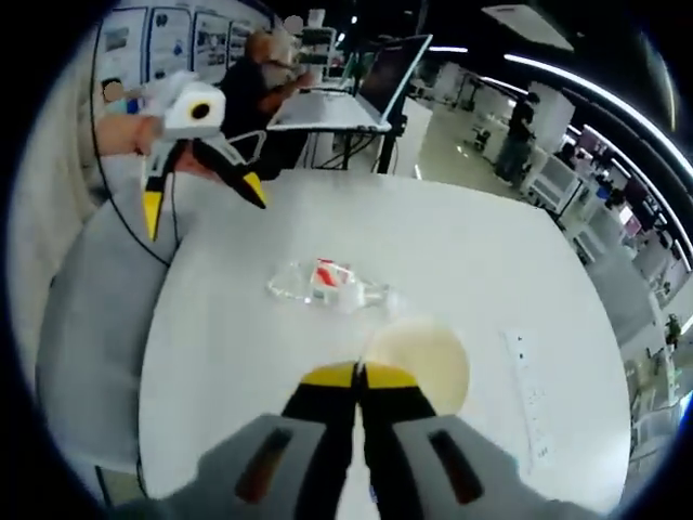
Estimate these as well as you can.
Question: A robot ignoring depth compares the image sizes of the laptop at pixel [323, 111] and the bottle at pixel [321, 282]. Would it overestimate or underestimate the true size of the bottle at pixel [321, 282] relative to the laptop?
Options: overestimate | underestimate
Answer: overestimate

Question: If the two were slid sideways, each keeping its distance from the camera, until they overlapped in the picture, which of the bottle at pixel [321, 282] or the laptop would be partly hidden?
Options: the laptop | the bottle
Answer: the laptop

